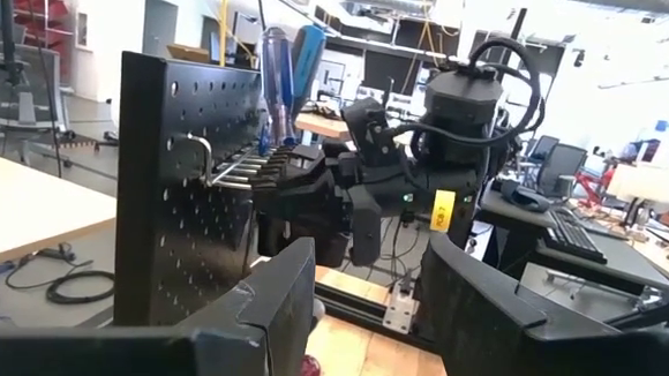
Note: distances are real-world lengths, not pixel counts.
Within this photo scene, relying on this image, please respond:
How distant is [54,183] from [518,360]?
141.2 cm

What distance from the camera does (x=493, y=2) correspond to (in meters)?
3.990

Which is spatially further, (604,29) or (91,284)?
(604,29)

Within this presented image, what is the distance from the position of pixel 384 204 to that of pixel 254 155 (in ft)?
0.389

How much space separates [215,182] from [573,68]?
4832mm

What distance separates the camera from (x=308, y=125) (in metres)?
2.126

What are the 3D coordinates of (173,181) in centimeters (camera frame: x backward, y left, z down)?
(-18.6, 8.0, -0.3)

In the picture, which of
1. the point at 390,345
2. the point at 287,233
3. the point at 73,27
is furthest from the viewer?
the point at 73,27

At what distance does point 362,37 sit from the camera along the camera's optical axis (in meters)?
4.893

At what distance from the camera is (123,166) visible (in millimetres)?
163

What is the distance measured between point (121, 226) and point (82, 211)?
40.51 inches

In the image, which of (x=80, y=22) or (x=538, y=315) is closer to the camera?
(x=538, y=315)

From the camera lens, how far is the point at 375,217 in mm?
279

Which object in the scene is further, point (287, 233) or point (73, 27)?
point (73, 27)

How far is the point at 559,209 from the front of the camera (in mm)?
1451

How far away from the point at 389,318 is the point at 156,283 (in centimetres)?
61.3

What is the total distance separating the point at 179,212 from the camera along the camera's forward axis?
20.2 cm

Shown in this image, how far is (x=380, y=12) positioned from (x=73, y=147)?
386.7 centimetres

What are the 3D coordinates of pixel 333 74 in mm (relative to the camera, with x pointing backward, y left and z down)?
(-5060, 8, -1534)

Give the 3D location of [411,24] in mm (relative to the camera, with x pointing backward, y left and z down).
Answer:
(-4651, -957, -2036)

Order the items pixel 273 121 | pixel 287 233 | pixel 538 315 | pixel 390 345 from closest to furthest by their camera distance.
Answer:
pixel 538 315
pixel 273 121
pixel 287 233
pixel 390 345

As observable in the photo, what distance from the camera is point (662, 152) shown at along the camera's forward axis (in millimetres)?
3609

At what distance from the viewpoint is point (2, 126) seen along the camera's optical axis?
3.059m
